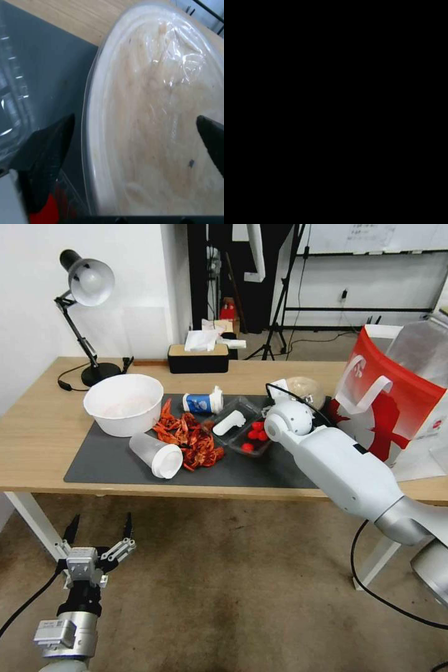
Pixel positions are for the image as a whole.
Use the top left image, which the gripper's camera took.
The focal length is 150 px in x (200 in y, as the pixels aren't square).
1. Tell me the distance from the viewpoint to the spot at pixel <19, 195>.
around 65 mm
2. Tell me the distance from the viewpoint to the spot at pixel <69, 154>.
around 132 mm
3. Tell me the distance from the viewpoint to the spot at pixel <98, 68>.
around 96 mm
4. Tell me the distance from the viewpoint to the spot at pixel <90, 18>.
around 225 mm
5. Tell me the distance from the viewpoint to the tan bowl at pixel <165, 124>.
around 155 mm
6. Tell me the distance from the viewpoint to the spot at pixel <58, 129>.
around 95 mm
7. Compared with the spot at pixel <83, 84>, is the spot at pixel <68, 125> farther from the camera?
no
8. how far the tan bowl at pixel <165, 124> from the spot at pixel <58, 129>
around 108 mm
